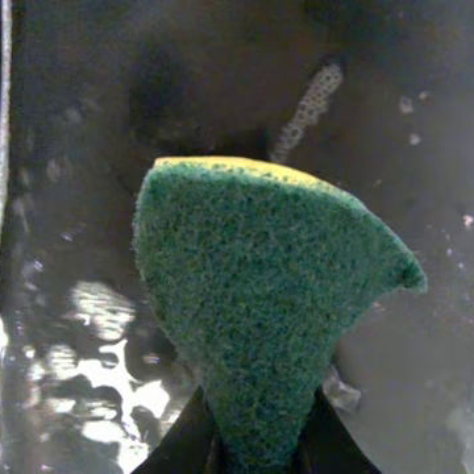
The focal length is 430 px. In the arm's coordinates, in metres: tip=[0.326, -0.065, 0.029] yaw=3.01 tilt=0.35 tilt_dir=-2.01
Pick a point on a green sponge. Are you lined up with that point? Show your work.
Green sponge: at (256, 303)
Where the gripper would land: (254, 388)
Gap right in the picture ~ -0.002 m
Gap up in the picture ~ 0.026 m
Picture right, in the arm's axes = (cos(yaw), sin(yaw)) = (cos(3.01), sin(3.01)) = (-0.991, 0.131)
Picture up, in the arm's axes = (-sin(yaw), cos(yaw)) = (-0.131, -0.991)
Move = gap right * picture right + gap up * picture up = -0.002 * (-0.991, 0.131) + 0.026 * (-0.131, -0.991) = (-0.001, -0.026) m
New position = tip + move = (0.326, -0.065) + (-0.001, -0.026) = (0.325, -0.091) m
Distance to move = sqrt((-0.001)**2 + (-0.026)**2) = 0.026 m
Lined up (within 0.02 m)? 0.026 >= 0.02, so no
